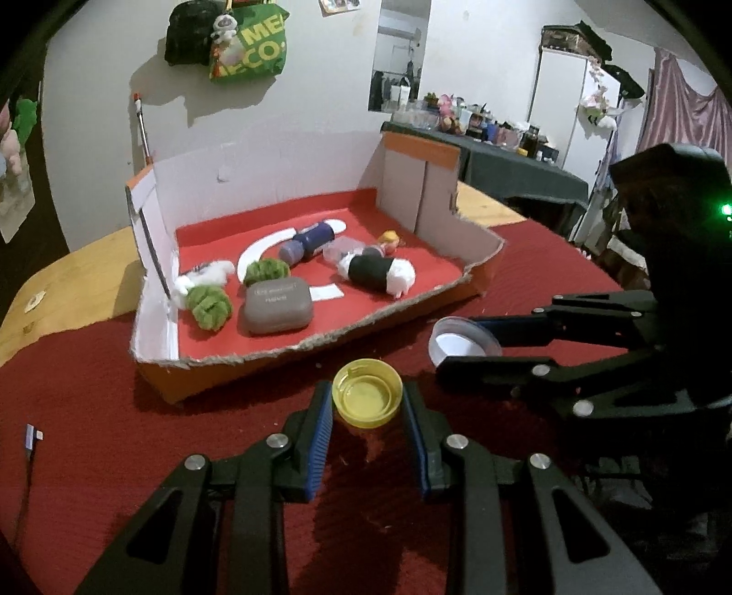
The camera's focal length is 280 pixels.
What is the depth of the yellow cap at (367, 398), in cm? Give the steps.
Real span ≈ 3.1 cm
Endpoints: (367, 358), (367, 429)
Span in the image = 429 − 358 = 71 px
Depth = focal length × real span / span in the image = 280 × 3.1 / 71 = 12.2 cm
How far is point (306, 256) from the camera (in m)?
0.253
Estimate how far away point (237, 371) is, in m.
0.133
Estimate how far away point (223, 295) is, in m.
0.181
